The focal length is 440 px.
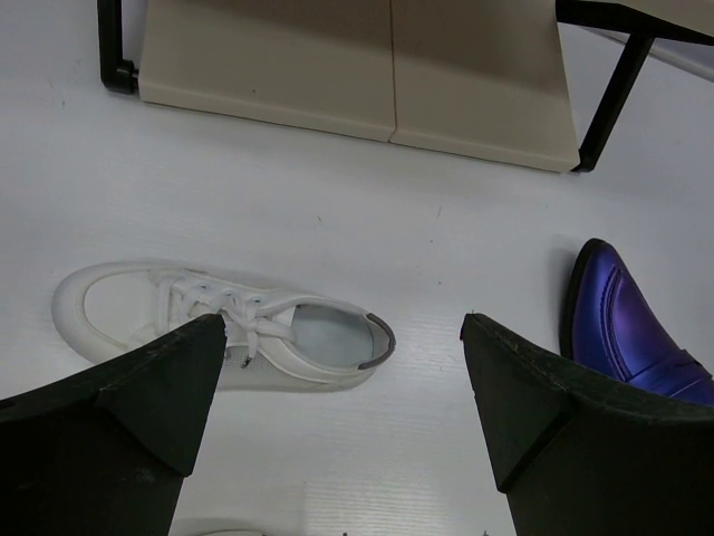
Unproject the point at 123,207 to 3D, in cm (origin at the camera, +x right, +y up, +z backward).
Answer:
(-19.3, 5.5, -35.3)

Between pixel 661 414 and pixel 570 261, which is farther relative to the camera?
pixel 570 261

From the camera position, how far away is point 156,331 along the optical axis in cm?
28.7

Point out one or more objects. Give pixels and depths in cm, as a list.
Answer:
- bottom board (357, 67): 42.5 cm
- black shelf leg (611, 106): 48.3 cm

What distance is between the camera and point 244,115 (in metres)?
0.393

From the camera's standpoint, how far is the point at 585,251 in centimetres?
45.4

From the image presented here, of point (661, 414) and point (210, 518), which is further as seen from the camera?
point (210, 518)

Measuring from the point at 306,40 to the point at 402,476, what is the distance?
40.7cm

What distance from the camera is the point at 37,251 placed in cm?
32.5

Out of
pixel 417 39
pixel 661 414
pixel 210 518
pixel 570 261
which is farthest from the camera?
pixel 570 261

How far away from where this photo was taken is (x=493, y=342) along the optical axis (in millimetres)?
120

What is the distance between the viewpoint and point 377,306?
1.324 feet

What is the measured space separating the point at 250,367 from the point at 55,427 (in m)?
0.237

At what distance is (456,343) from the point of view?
1.379 ft

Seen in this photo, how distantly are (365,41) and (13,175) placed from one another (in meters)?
0.330

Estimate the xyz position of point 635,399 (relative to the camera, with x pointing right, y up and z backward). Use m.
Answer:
(0.048, -0.022, -0.076)

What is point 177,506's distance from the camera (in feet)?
0.998

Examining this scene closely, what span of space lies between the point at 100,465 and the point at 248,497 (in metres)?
0.289
